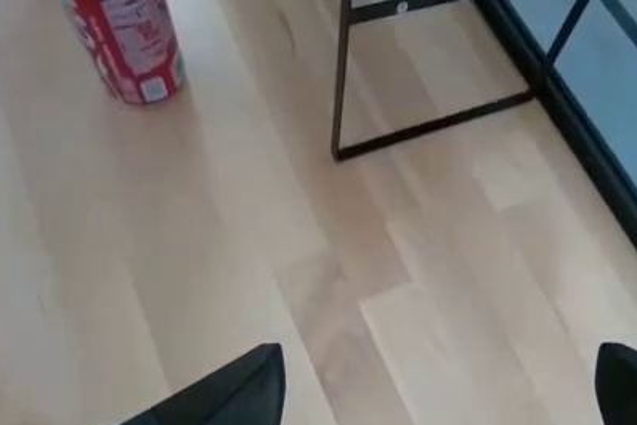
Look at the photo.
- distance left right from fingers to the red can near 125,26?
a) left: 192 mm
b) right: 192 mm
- a
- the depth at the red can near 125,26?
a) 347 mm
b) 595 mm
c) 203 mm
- a
